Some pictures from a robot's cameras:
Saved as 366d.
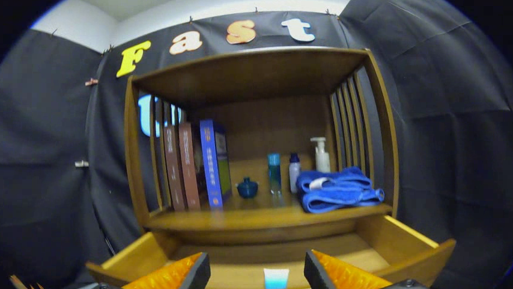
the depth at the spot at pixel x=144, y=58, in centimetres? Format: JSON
{"estimate_cm": 111.1}
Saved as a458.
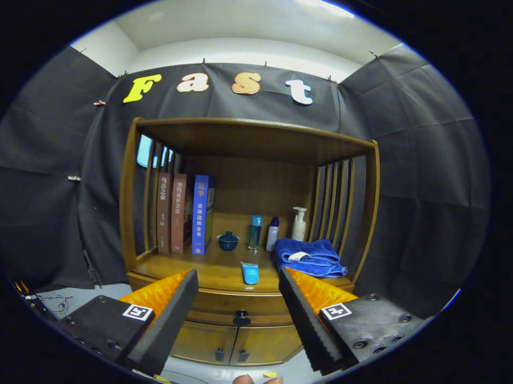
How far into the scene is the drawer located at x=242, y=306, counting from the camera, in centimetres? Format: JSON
{"estimate_cm": 28.8}
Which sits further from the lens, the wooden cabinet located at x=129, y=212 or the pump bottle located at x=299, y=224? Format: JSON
{"estimate": "pump bottle"}
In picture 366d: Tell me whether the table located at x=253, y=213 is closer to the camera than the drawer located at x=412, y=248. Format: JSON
{"estimate": false}
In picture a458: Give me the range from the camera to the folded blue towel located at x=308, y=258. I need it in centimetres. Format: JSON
{"estimate_cm": 38.8}
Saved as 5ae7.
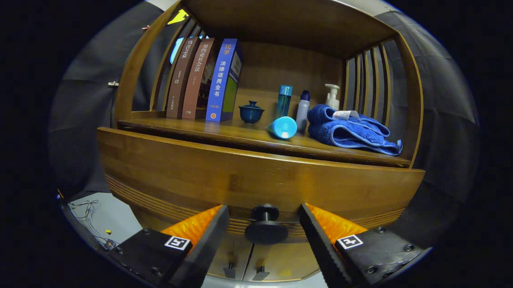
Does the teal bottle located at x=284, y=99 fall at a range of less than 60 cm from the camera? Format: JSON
{"estimate": true}
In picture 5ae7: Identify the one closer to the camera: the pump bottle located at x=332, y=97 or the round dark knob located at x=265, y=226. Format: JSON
{"estimate": "round dark knob"}
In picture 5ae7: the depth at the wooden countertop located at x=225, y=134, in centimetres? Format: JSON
{"estimate_cm": 16.8}
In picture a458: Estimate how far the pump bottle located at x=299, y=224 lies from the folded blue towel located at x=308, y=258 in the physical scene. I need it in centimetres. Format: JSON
{"estimate_cm": 19.4}
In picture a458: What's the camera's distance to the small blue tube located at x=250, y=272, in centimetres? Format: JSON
{"estimate_cm": 36.4}
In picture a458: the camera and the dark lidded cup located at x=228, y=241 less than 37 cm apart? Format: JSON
{"estimate": false}
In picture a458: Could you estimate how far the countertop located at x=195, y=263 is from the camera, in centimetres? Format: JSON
{"estimate_cm": 41.0}
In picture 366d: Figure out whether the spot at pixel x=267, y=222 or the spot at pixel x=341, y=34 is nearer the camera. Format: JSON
{"estimate": "spot at pixel x=267, y=222"}
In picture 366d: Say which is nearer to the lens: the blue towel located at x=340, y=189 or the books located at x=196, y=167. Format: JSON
{"estimate": "blue towel"}
